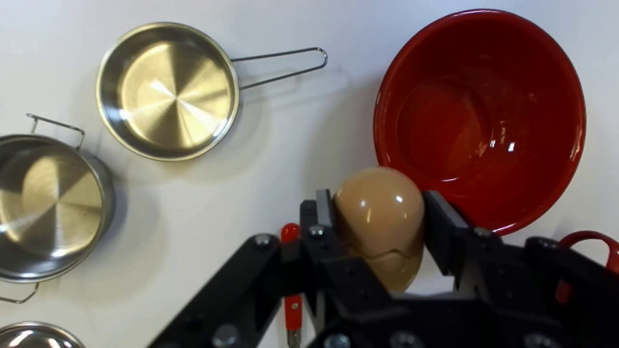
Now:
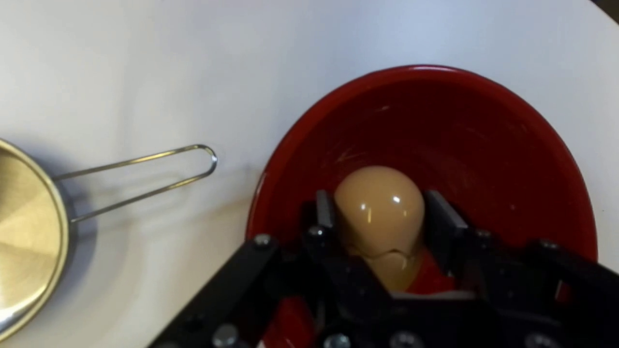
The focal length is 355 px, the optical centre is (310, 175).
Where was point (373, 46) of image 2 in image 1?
out of view
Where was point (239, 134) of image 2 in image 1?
[338, 45]
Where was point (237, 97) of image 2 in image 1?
[339, 19]
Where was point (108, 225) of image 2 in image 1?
[249, 99]
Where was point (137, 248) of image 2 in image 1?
[268, 117]
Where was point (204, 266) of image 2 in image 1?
[309, 133]
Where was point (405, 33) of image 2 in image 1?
out of view
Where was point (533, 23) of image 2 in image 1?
out of view
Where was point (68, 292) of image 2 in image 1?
[224, 140]
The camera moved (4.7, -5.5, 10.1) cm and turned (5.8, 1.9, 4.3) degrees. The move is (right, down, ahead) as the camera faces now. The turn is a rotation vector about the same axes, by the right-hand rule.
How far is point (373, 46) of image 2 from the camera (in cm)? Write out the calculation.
In image 1: out of view, so can't triangulate
Depth by eye ≈ 21.5 cm
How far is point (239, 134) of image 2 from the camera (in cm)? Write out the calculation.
In image 1: (338, 45)
Lens distortion: small
With the camera's turn undone = (338, 45) rotated by (-5.8, -1.9, -4.3) degrees = (317, 83)
Shift in x = 317 − 239 = 78 px
Pixels from centre = 317 − 310 = 7 px
Depth = (focal length × move right − pixels from centre × move ahead) ÷ shift = (355 × 4.7 − 7 × 10.1) ÷ 78 = (1668.5 − 70.7) ÷ 78 = 1597.8 ÷ 78 = 20.5 cm
